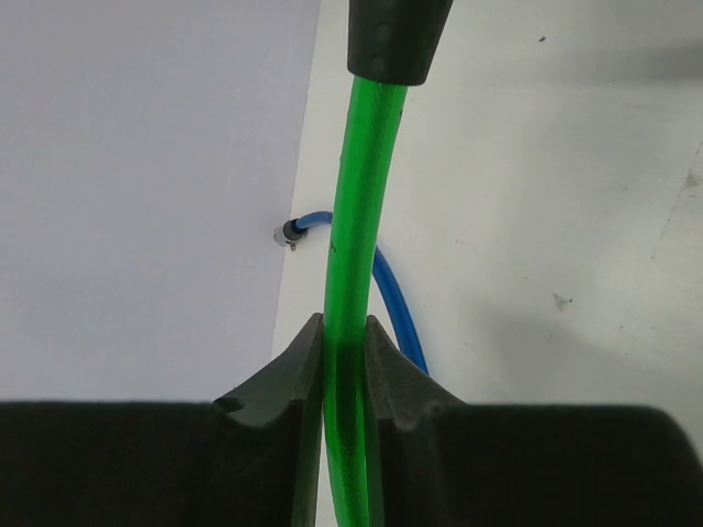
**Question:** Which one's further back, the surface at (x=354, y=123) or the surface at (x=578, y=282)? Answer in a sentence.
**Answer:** Of the surface at (x=354, y=123) and the surface at (x=578, y=282), the one farther from the camera is the surface at (x=578, y=282).

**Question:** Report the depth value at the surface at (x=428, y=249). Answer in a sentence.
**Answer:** In camera coordinates, the surface at (x=428, y=249) has a depth of 25.8 centimetres.

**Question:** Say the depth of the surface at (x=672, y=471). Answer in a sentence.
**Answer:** The picture puts the surface at (x=672, y=471) at a depth of 3.1 centimetres.

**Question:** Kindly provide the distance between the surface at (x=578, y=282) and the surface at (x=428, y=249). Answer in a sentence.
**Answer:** Measured in 3D, the distance from the surface at (x=578, y=282) to the surface at (x=428, y=249) is 10.6 centimetres.

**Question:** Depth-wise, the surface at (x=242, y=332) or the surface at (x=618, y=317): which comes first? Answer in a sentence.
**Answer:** Of the surface at (x=242, y=332) and the surface at (x=618, y=317), the shallower in depth is the surface at (x=618, y=317).

